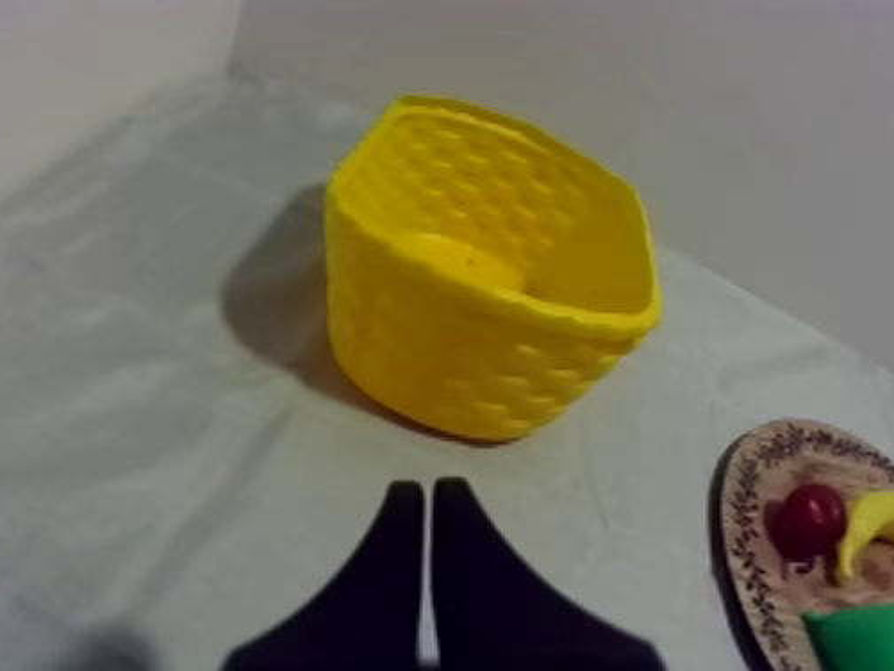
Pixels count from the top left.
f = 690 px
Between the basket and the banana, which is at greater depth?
banana

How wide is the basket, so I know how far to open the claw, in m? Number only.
0.176

